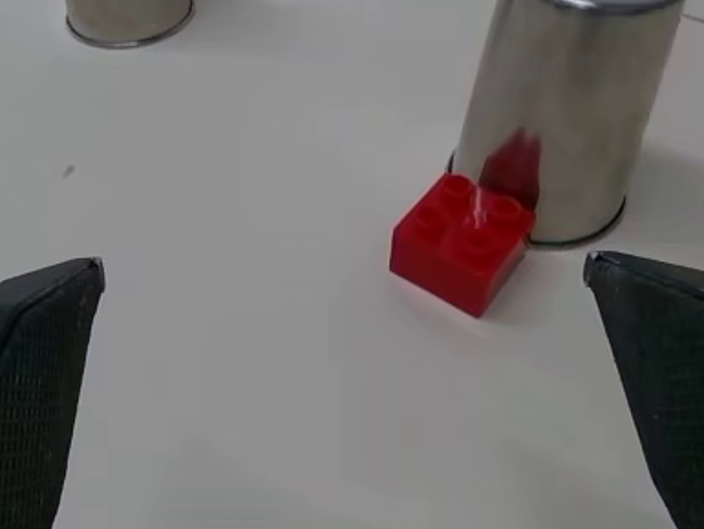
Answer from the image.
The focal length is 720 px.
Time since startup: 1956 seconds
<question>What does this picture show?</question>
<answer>It shows a red toy brick beside a silvery metal cylinder on a white surface, seen between two dark gripper fingers.</answer>
<question>From the camera's point of view, is the block near 465,246 or the surface at 79,41 farther away?</question>
<answer>The surface at 79,41.</answer>
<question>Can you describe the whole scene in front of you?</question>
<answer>A red toy brick with studs on top sits on a white surface, right up against a shiny metal can-like cylinder. Part of another metal cylinder is visible at the top left. The two dark fingers of your gripper show at the left and right edges.</answer>
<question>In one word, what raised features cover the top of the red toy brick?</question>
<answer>Studs</answer>
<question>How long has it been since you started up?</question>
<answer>1956 seconds</answer>
